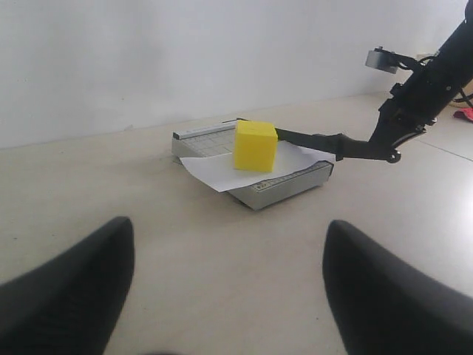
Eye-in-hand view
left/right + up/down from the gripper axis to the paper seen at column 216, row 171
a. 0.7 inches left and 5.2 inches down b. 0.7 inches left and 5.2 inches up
a.

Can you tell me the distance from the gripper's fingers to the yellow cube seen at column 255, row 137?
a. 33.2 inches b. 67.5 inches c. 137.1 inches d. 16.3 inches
d.

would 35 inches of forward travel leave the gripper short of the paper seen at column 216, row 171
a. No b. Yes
a.

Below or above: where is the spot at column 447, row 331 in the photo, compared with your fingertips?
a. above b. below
b.

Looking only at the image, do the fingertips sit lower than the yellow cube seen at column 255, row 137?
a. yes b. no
a.

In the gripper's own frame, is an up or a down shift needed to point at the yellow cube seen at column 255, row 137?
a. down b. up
a.

